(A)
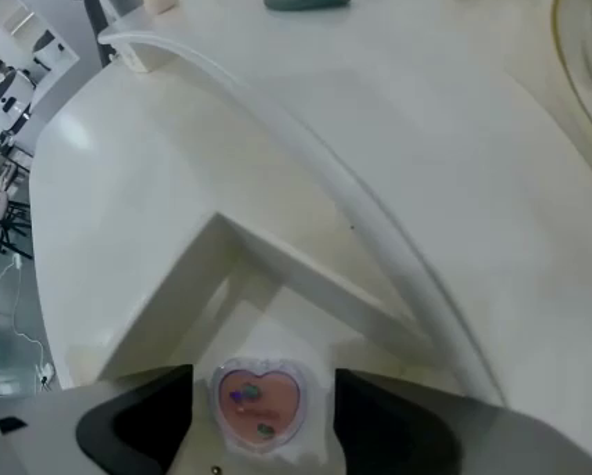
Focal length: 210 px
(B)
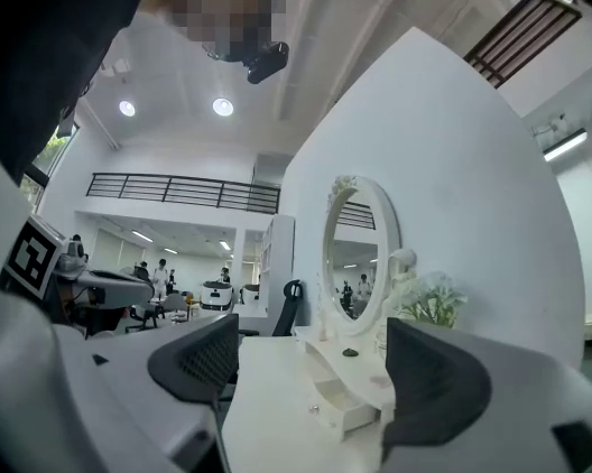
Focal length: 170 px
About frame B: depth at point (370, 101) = 0.66 metres
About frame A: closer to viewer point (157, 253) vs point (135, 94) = point (157, 253)
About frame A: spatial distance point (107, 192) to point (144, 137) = 0.08 metres
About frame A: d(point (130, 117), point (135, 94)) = 0.06 metres
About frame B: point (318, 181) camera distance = 1.32 metres
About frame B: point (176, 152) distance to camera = 4.46 metres
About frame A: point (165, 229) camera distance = 0.16 metres
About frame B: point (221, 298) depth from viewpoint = 2.94 metres
